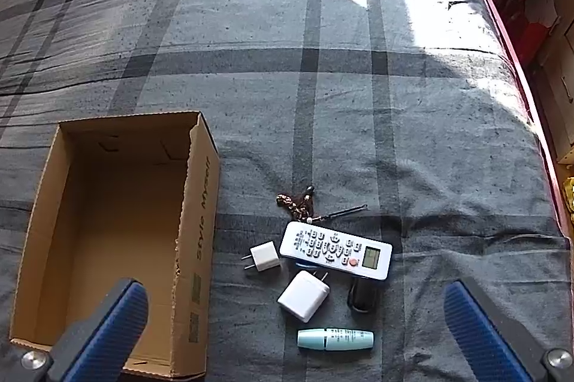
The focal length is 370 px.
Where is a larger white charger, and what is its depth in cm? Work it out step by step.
Location: (304, 294)
Edges: (290, 314), (316, 278)
Apparent size = √((316 - 290)² + (314 - 278)²) = 44 px
Real size ≈ 5.2 cm
Depth = focal length · real size / apparent size = 370 · 5.2 / 44 = 43.7 cm
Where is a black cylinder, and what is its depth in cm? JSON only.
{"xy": [361, 294], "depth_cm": 40.5}
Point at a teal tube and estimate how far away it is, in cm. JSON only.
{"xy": [334, 339], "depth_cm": 38.7}
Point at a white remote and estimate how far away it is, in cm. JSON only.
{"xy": [336, 249], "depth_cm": 44.2}
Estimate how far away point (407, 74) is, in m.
0.576
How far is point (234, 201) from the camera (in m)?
0.489
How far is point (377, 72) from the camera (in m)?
0.578
